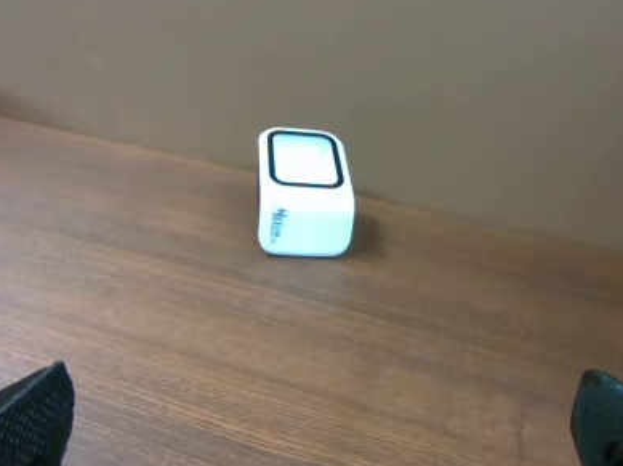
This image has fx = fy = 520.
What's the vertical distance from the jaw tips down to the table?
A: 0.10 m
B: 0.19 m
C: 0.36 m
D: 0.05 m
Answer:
B
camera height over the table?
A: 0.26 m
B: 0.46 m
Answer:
A
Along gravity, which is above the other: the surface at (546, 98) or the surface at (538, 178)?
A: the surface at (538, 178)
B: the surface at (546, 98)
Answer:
B
